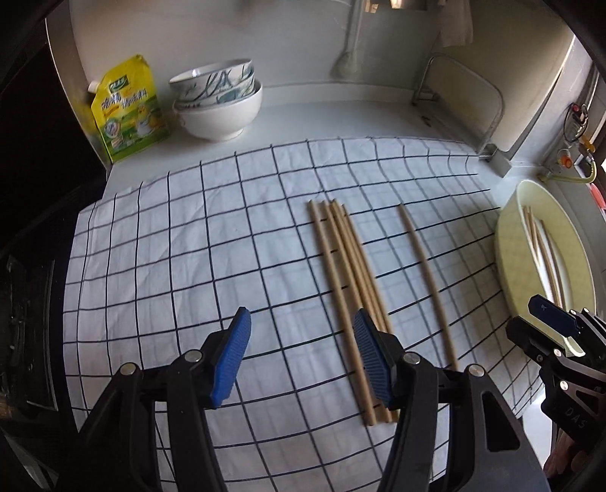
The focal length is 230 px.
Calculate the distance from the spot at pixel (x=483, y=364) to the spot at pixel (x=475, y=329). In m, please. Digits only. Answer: 0.044
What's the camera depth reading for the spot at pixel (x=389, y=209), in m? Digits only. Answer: 0.266
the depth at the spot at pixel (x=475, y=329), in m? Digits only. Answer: 0.200
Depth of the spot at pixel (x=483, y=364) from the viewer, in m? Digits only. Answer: 0.180
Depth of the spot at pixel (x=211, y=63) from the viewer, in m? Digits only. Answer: 0.251
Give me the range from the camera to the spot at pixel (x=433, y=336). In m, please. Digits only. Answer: 0.197
